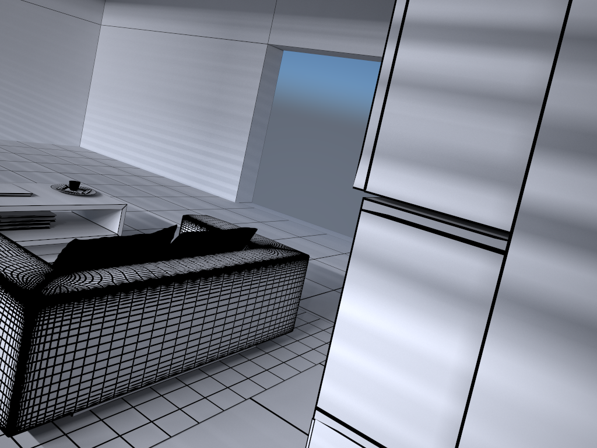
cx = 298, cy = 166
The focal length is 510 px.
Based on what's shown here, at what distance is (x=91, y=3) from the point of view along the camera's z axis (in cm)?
894

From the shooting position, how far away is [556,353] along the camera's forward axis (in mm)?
546

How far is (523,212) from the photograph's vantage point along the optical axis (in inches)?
22.5

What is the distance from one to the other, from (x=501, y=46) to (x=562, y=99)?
0.80 feet

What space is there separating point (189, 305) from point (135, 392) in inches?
17.0

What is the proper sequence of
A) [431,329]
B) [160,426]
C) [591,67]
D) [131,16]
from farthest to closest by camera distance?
1. [131,16]
2. [160,426]
3. [431,329]
4. [591,67]

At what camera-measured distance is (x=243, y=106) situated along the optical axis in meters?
7.17

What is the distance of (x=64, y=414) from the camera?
1854 mm

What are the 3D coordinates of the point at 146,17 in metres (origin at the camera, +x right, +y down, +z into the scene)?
(-2.51, -2.46, 8.47)

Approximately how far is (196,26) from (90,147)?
3.14m

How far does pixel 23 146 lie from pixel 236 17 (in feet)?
12.9

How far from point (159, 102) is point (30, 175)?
2.59 m

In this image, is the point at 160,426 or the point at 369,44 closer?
the point at 160,426

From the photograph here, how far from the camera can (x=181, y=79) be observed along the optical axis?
26.0ft

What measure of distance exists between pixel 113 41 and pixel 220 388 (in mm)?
7809

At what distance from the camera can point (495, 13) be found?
779mm

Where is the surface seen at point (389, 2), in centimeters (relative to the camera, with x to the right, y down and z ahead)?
(106, -191, 597)

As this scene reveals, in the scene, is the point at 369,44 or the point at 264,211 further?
the point at 264,211

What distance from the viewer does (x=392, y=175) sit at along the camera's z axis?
862 mm

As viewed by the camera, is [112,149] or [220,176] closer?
[220,176]

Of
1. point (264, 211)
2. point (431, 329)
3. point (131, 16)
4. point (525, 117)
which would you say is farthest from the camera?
point (131, 16)

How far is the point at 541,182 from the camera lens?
0.56 meters

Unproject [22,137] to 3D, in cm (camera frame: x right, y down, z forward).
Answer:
(-457, -48, 850)
